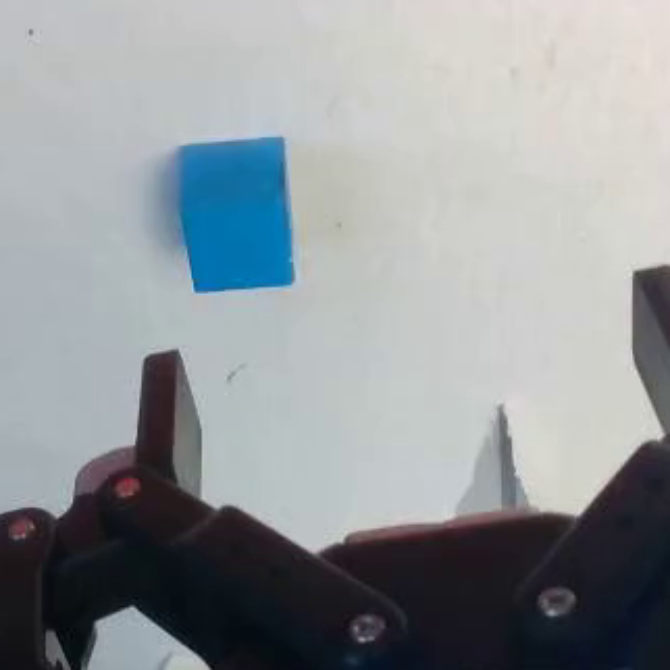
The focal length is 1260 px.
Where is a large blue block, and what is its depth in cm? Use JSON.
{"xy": [236, 213], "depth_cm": 57.1}
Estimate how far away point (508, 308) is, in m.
0.675
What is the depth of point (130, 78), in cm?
57.7
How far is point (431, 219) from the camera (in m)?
0.634
